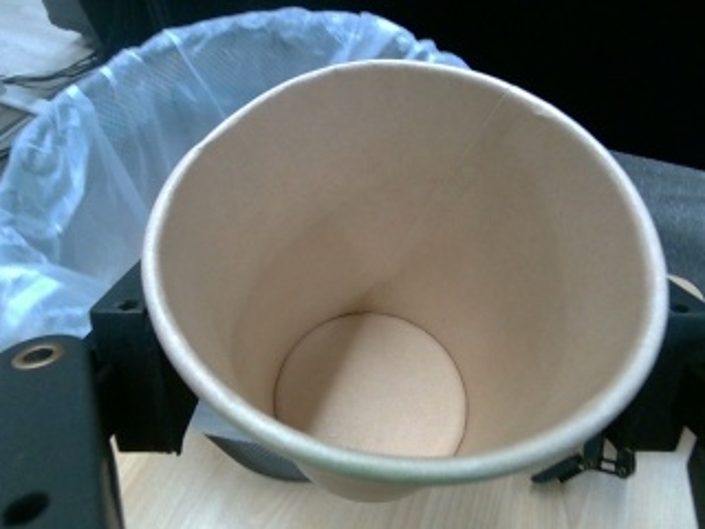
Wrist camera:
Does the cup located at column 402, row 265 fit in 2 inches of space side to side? nope
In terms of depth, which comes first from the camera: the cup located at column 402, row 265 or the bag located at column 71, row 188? The cup sits closer.
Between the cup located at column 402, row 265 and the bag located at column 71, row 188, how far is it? Best guess: 0.187 metres.
